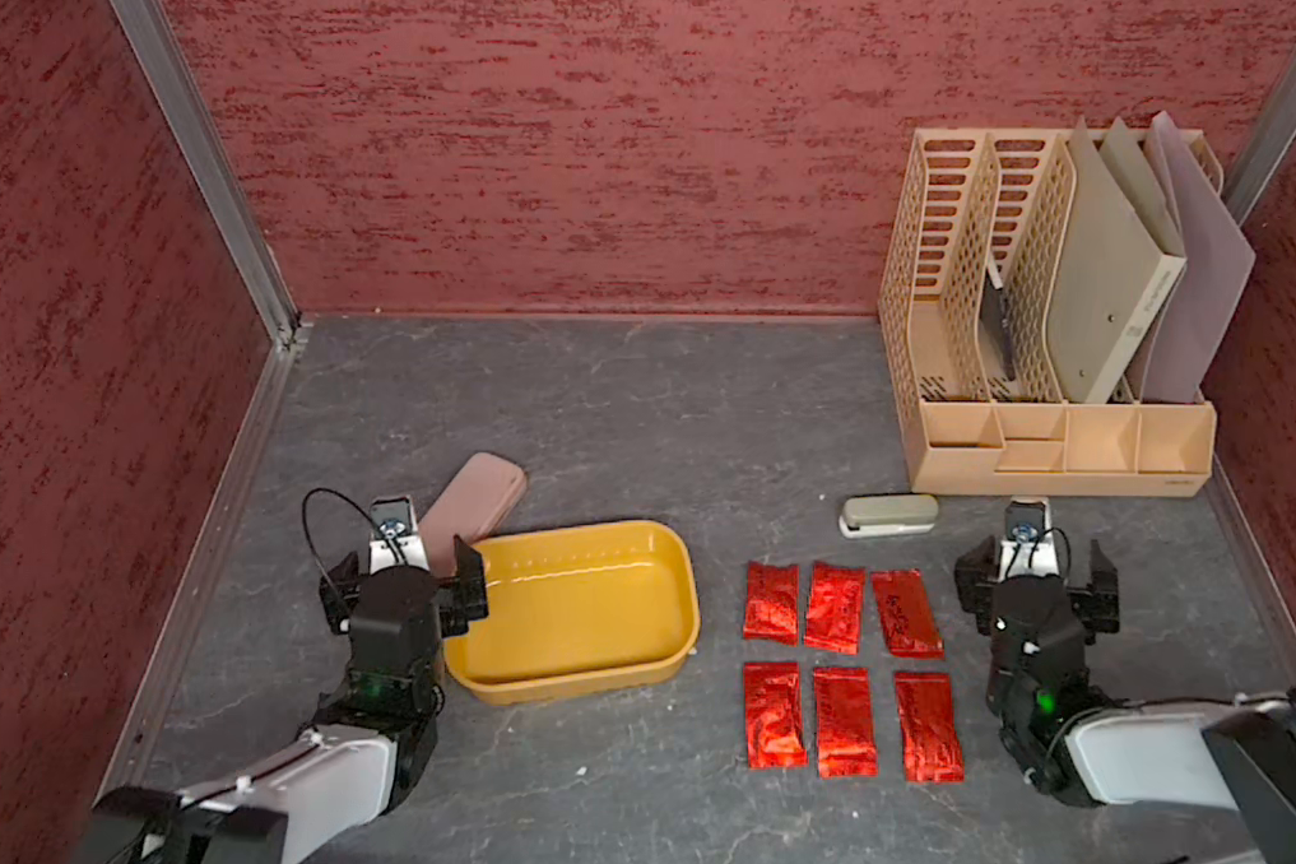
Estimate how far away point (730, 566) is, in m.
1.00
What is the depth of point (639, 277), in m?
1.22
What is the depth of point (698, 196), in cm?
112.6
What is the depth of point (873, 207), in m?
1.13
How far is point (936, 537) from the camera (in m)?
1.03
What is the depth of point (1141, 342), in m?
0.95
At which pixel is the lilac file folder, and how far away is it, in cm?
(1187, 351), 102.8 cm
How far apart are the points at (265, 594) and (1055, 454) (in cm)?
87.8
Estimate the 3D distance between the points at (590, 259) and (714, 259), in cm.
16.1
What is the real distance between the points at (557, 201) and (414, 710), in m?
0.65
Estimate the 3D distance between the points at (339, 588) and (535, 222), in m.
0.54
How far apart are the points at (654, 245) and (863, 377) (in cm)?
31.7
